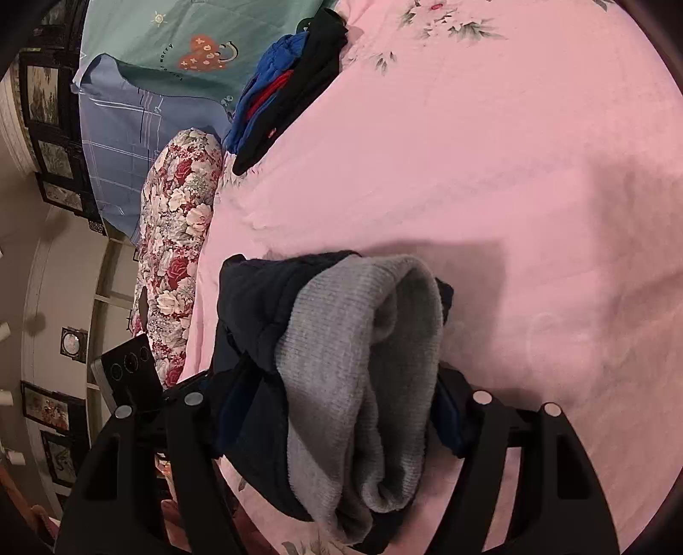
Q1. Assess if the red-and-white floral bolster pillow at [175, 255] is at a larger distance from the camera than the grey ribbed waistband at [363, 363]. Reply YES or NO.
A1. YES

Q2. Assess if pixel [199, 425] is at a larger distance from the camera than pixel [384, 106]. Reply YES or NO.
A2. NO

Q3. Assess if pixel [179, 127] is at a larger distance from the camera than pixel [191, 432]. Reply YES or NO.
A3. YES

Q4. Assess if pixel [300, 69] is at a larger distance from the camera than pixel [484, 255]. Reply YES or NO.
A4. YES

Q5. Please give distance of the red-and-white floral bolster pillow at [175, 255] from the grey ribbed waistband at [363, 363]. Tell me briefly.
A5. Approximately 645 mm.

